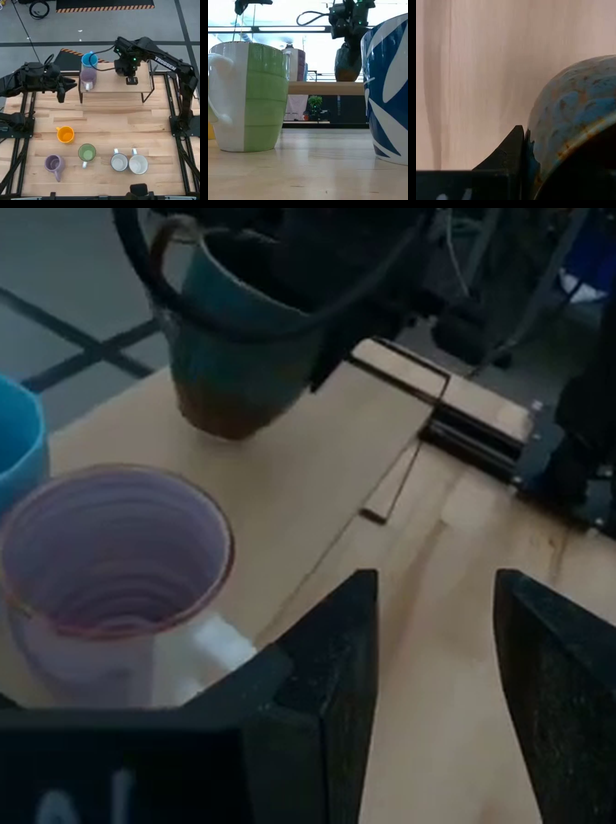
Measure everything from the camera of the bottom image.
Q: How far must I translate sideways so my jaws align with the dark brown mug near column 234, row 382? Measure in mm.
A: 107 mm to the left
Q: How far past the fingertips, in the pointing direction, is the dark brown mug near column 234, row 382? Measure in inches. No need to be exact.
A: 11 in
